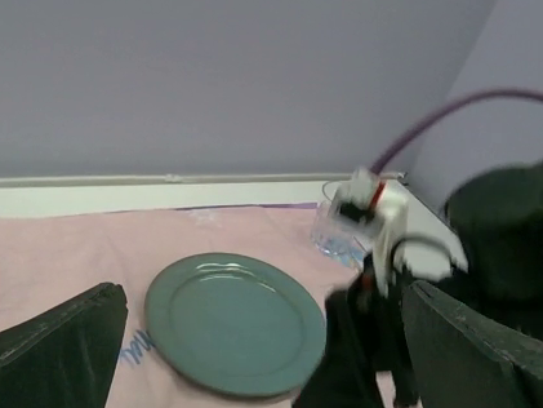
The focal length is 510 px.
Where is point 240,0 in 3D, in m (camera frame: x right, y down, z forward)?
(-0.043, -0.282, 0.720)

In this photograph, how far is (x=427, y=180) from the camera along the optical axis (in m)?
1.095

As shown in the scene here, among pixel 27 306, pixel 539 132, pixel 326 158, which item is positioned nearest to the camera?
pixel 27 306

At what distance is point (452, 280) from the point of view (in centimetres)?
29.0

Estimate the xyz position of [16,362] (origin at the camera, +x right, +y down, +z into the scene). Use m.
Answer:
(-0.046, 0.029, 0.090)

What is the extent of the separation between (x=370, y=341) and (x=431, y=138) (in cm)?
83.8

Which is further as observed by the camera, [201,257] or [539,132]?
[539,132]

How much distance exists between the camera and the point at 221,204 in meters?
0.815

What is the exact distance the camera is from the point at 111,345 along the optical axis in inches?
5.46

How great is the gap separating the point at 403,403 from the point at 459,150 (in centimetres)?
78.9

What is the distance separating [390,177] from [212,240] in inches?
20.45

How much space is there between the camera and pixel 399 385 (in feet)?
1.055

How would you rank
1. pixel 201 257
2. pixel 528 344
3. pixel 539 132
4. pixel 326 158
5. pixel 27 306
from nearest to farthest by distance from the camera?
pixel 528 344
pixel 27 306
pixel 201 257
pixel 539 132
pixel 326 158

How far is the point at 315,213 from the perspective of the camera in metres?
0.872

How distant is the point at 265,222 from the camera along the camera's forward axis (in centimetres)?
79.8

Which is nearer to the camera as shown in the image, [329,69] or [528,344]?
[528,344]

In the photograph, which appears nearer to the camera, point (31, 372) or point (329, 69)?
point (31, 372)

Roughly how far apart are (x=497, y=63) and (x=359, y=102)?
0.265 metres

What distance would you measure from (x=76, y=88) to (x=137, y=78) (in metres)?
0.082

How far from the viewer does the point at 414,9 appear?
86.3 centimetres

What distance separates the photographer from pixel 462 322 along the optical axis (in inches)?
4.11

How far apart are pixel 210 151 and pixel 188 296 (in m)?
0.318

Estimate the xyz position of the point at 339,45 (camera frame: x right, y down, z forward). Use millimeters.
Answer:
(113, -259, 841)
